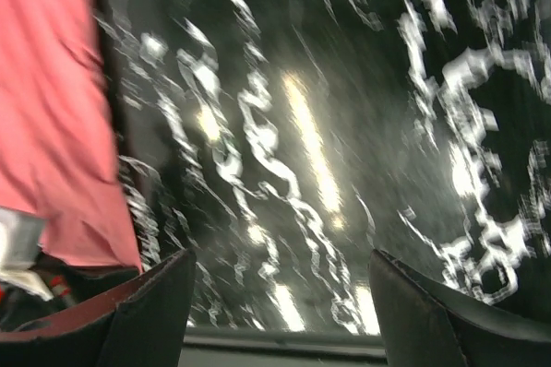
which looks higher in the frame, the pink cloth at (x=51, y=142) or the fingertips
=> the pink cloth at (x=51, y=142)
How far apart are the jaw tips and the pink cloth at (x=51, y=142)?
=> 30.3 centimetres
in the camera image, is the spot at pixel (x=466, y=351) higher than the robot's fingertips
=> no
